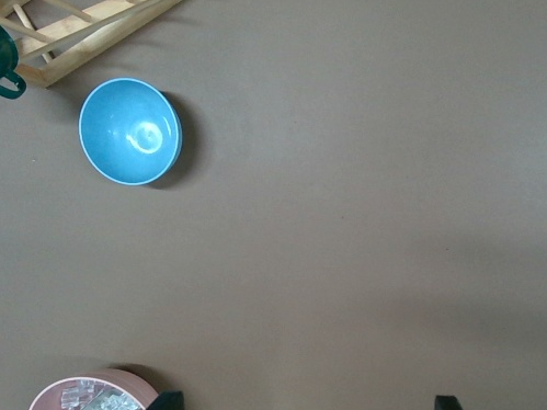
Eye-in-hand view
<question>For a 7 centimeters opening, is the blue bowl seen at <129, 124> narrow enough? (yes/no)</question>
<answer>No.</answer>
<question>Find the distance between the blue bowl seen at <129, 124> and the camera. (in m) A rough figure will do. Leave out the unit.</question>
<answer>0.58</answer>
